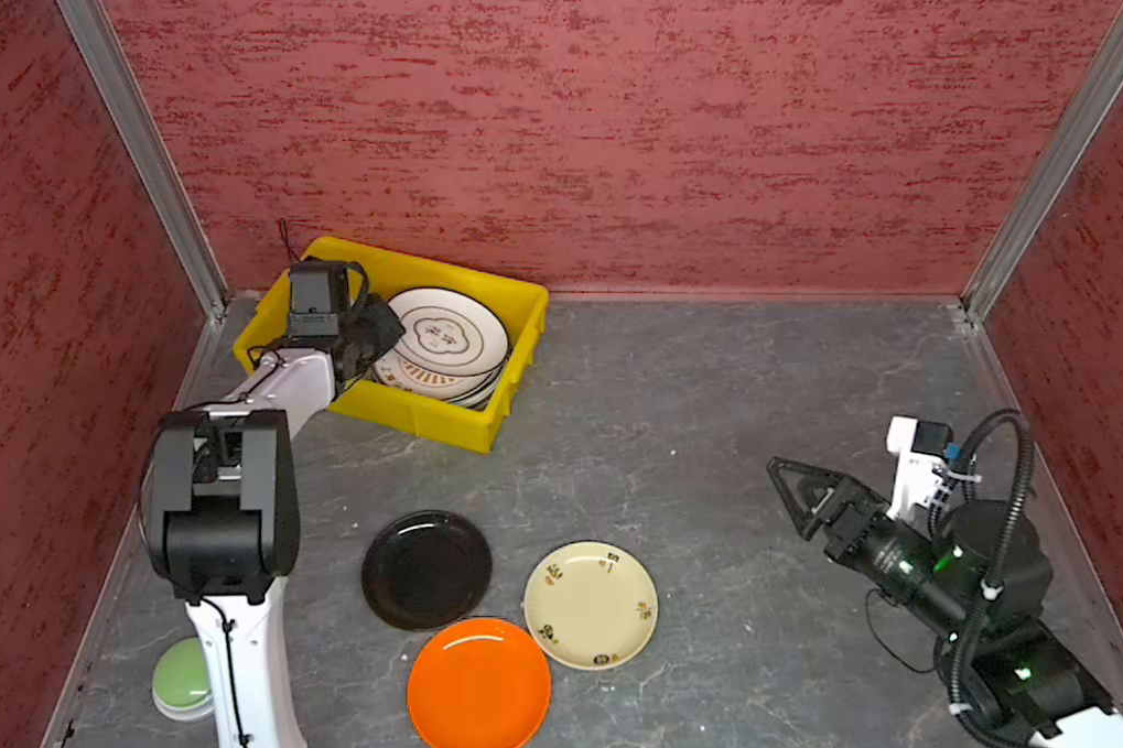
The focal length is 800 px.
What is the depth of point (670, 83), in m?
0.99
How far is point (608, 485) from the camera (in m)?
1.03
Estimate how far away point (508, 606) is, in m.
0.93
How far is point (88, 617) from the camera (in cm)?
95.7
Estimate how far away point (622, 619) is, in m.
0.90
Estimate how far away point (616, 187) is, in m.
1.12
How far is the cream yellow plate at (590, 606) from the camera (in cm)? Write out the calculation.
Endpoints: (590, 539), (590, 672)
Real size ≈ 15.1 cm
Size in the image = 672 - 539 = 133 px
Distance = focal length * real size / size in the image = 800 * 15.1 / 133 = 90.8 cm
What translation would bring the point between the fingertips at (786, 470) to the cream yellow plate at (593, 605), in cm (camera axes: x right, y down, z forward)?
-17.6, 17.4, 16.1
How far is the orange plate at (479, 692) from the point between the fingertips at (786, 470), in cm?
39.7
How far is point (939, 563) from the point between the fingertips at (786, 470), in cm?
17.6
